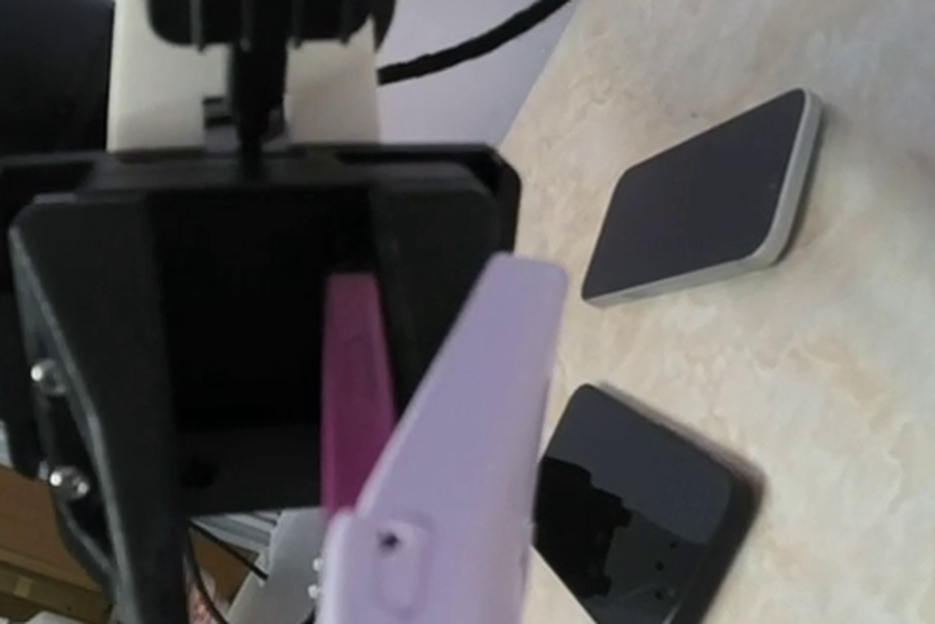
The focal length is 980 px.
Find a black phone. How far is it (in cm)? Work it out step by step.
Pixel: (644, 515)
Endpoints: (585, 608), (676, 433)
Span in pixels = √((676 − 585)² + (608 − 433)²) = 197 px
Actual span ≈ 7.2 cm
Depth = focal length × actual span ÷ span in pixels = 980 × 7.2 ÷ 197 = 35.8 cm
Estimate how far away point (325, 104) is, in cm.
19.8
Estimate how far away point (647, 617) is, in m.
0.31
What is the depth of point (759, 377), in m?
0.31
